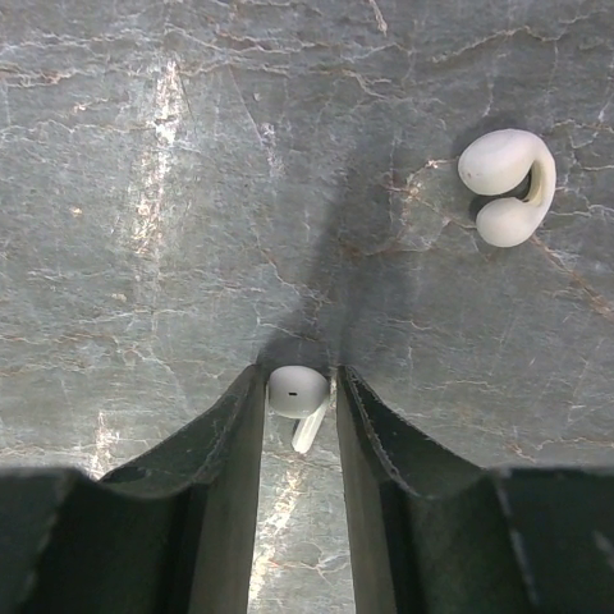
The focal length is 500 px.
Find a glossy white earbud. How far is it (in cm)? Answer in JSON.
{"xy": [498, 160], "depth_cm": 11.4}
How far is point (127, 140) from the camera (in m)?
0.13
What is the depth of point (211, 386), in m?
0.16
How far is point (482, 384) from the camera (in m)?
0.15
